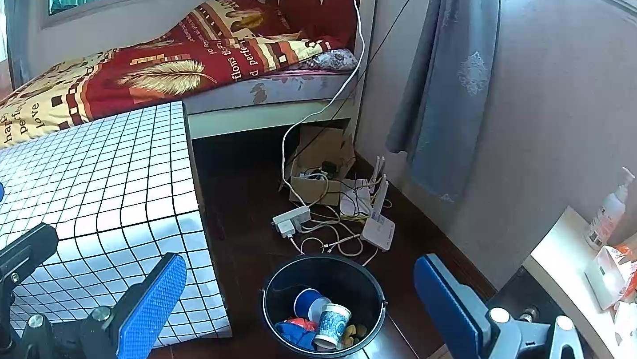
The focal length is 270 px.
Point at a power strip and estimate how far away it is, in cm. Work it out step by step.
Pixel: (292, 219)
Edges: (276, 229), (310, 215)
Size in the image = √((310 − 276)² + (229 − 215)²) = 37 px
Actual size ≈ 13.3 cm
Depth = focal length × actual size ÷ size in the image = 270 × 13.3 ÷ 37 = 97.1 cm
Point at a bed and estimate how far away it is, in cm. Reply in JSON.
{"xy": [208, 70], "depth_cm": 83.5}
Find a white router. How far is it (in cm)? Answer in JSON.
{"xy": [379, 228], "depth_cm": 94.0}
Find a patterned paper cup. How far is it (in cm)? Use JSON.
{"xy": [332, 326], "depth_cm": 50.8}
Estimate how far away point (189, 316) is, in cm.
47.8
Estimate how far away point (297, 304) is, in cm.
59.5
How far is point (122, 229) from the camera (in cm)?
35.1
